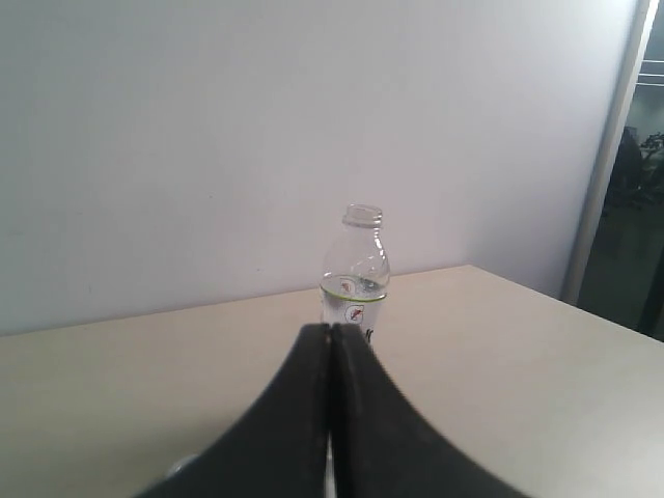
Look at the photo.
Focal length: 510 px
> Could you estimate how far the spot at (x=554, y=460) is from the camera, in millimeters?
477 mm.
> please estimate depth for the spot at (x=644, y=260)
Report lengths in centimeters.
187.3 cm.
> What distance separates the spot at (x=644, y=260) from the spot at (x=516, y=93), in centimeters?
123.1 cm.
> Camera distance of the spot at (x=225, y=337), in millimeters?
666 mm.
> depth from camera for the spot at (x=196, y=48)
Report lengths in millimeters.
624 mm.
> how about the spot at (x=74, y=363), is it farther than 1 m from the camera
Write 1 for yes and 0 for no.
0
